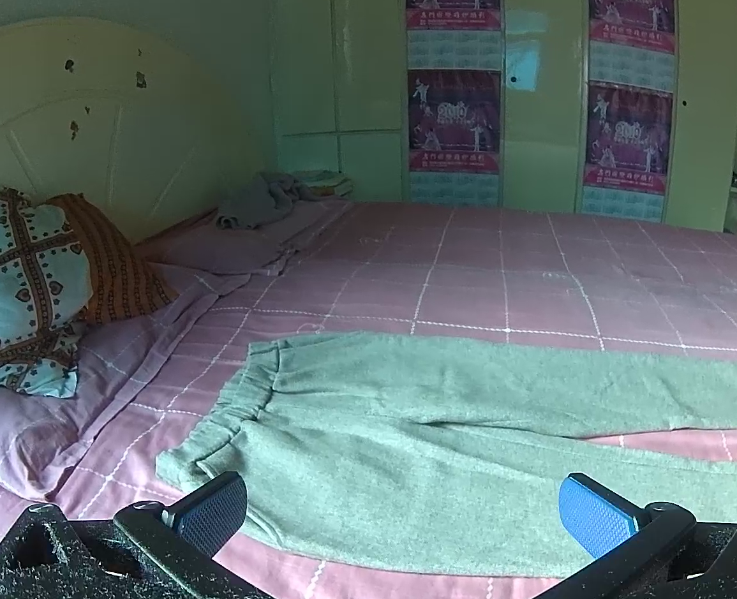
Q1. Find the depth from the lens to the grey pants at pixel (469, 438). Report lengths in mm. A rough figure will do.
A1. 506mm

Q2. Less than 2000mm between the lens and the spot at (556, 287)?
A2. Yes

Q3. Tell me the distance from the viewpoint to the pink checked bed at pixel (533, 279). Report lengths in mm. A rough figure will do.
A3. 915mm

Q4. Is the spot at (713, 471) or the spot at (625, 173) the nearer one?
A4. The spot at (713, 471)

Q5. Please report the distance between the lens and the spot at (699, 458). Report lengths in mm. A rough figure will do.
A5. 425mm

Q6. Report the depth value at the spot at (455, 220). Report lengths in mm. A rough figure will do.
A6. 1325mm

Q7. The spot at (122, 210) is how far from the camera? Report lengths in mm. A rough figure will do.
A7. 1079mm

